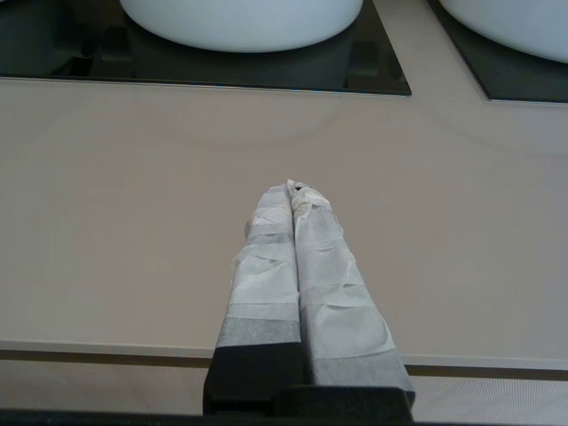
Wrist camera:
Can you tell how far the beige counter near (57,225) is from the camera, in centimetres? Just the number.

23.5

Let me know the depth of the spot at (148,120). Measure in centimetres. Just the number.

30.4

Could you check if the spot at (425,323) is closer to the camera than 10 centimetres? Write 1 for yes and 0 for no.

0

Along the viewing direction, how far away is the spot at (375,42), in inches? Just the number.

16.4

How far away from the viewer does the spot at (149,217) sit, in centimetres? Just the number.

24.3

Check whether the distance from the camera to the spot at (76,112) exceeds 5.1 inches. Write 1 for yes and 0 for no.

1

